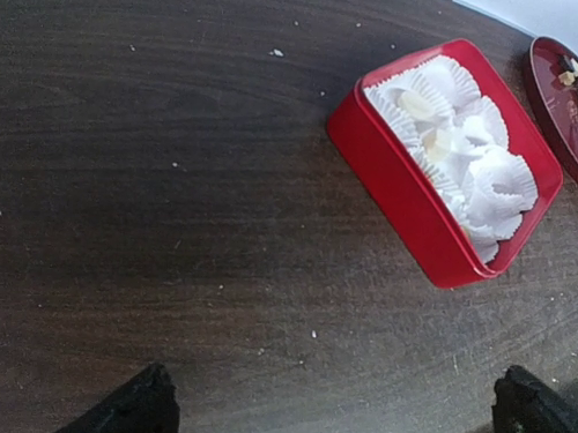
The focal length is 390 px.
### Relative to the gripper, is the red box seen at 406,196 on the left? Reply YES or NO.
NO

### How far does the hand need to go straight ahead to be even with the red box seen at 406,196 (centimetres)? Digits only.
19.7

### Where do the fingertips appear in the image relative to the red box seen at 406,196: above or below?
below

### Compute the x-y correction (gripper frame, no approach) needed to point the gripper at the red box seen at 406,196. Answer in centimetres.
5.2 right, 3.5 down

